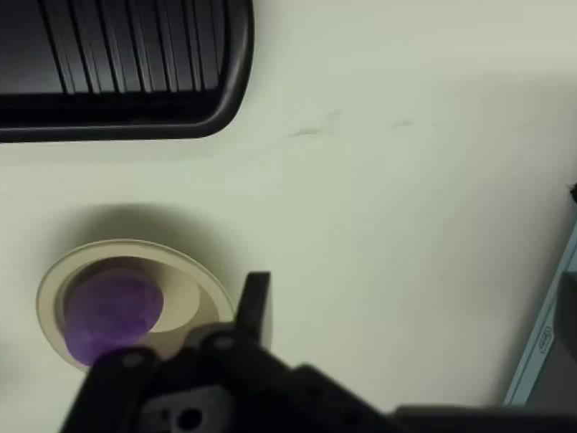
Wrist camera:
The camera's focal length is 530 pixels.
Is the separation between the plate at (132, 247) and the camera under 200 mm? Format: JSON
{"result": false}
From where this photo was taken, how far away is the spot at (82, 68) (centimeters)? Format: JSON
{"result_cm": 35.0}
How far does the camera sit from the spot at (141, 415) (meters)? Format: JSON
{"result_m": 0.098}
